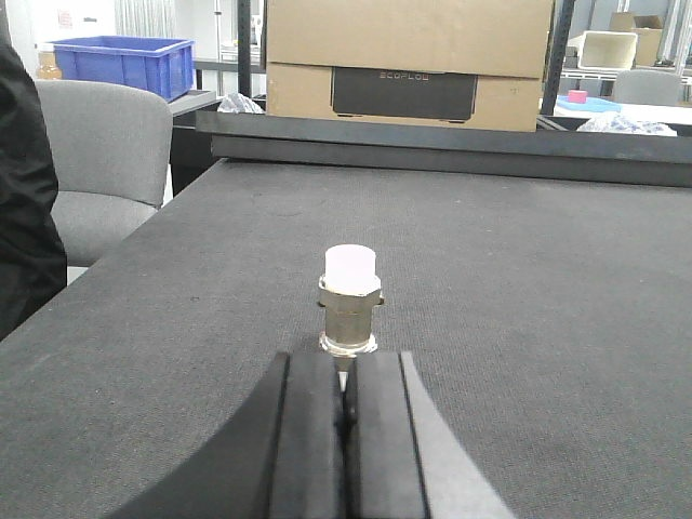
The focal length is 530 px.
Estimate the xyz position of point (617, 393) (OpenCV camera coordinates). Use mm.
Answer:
(193, 107, 366)

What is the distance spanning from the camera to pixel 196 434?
310mm

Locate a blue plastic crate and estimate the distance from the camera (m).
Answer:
(112, 63), 1.441 m

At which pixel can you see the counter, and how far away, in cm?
(541, 324), 44.9 cm

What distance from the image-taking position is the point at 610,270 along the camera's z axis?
560 mm

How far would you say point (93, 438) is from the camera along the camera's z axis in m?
0.30

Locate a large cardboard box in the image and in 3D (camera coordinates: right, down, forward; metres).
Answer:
(411, 54), at (0.126, -0.293, 0.867)

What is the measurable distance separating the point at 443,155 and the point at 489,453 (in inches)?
25.84

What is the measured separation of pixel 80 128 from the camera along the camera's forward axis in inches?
44.38

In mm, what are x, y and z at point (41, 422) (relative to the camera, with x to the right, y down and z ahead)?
(-171, 109, 316)

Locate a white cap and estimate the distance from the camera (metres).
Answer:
(350, 263), 0.326 metres

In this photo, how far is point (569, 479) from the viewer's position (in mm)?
292

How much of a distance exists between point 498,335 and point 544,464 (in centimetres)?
13.6

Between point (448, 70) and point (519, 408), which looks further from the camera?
point (448, 70)

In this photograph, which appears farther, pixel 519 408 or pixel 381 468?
pixel 519 408

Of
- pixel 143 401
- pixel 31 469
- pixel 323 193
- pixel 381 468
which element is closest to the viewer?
pixel 381 468

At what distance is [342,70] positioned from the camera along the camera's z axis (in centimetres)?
88.2

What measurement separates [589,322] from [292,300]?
25.3 cm

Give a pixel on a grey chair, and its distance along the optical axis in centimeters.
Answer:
(97, 150), 112.5 centimeters

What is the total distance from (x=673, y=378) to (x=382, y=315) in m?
0.21

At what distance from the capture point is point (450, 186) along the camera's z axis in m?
0.83

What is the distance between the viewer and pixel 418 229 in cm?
64.7
